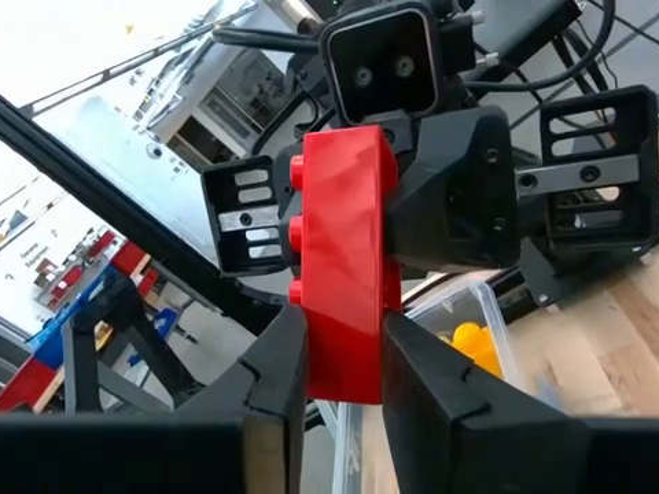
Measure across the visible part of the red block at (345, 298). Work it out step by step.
Actual size ~ 6.4 cm
Endpoints: (345, 129), (345, 400)
Size in the image = 400 - 129 = 271 px
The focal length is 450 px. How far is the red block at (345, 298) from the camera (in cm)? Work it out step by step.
Distance = focal length * actual size / size in the image = 450 * 6.4 / 271 = 10.6 cm
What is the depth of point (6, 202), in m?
4.054
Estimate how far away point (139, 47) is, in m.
4.217
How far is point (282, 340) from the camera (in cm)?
8.5
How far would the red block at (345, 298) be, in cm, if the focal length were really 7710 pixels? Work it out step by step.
Distance = focal length * actual size / size in the image = 7710 * 6.4 / 271 = 182.1 cm
